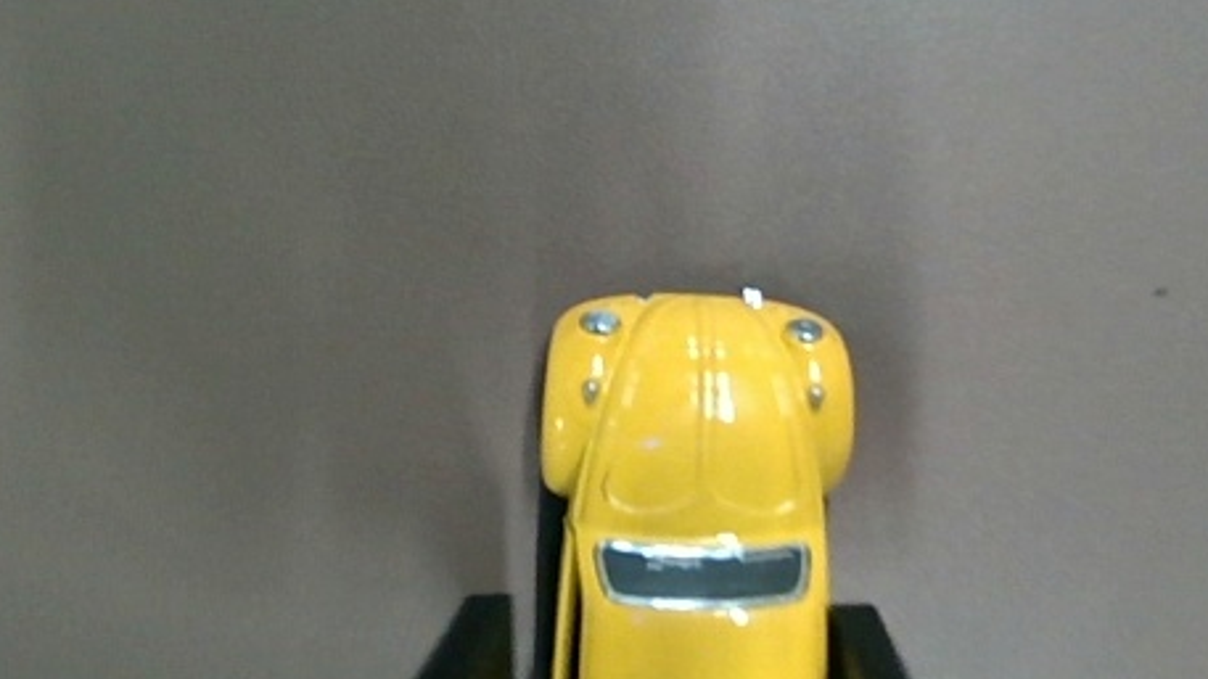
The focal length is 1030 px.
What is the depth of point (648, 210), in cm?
16.6
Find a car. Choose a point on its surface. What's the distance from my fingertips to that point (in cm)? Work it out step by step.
Where the fingertips would meet: pixel (676, 653), depth ≈ 16.4 cm
Car: pixel (691, 569), depth ≈ 13.1 cm
Forward = object depth − fingertip depth = 13.1 − 16.4 = -3.3 cm
Right of the fingertips ≈ 0.4 cm
Down from the fingertips ≈ -2.3 cm
Total distance = √(forward² + right² + down²) = √((-3.3)² + 0.4² + (-2.3)²) = 4.0 cm
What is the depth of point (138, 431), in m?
0.16
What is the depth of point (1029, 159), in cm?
17.2
